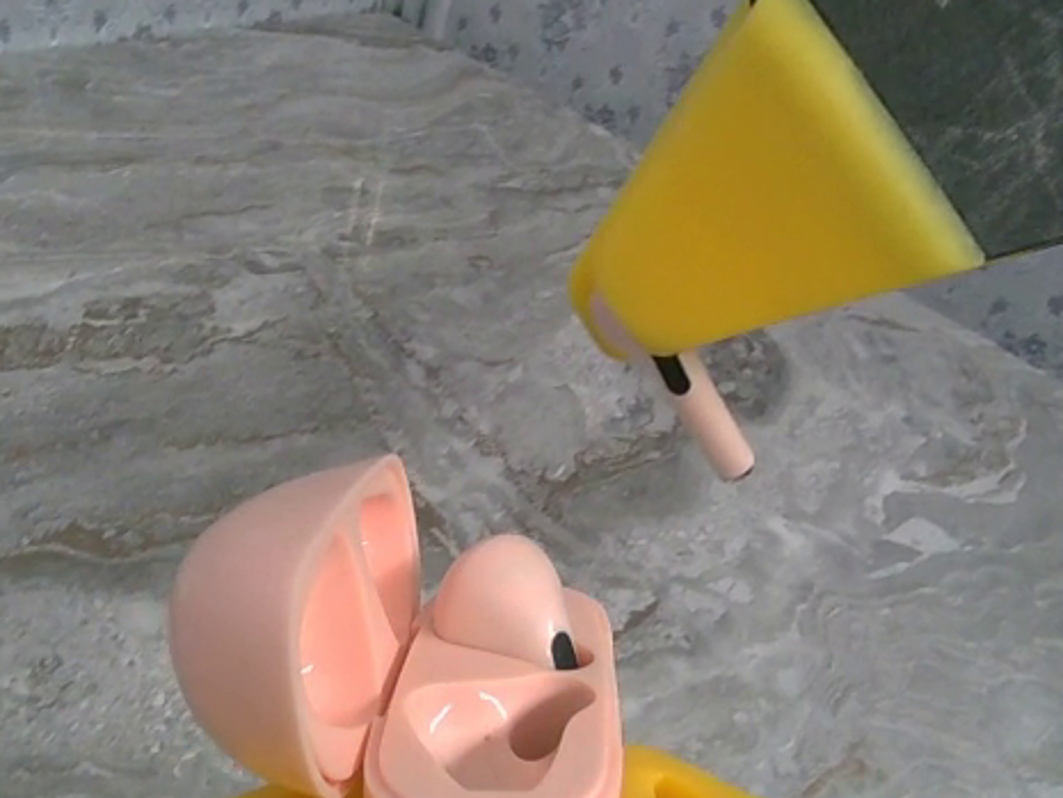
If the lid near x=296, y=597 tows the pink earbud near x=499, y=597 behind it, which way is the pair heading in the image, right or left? left
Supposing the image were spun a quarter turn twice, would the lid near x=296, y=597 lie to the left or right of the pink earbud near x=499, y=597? right
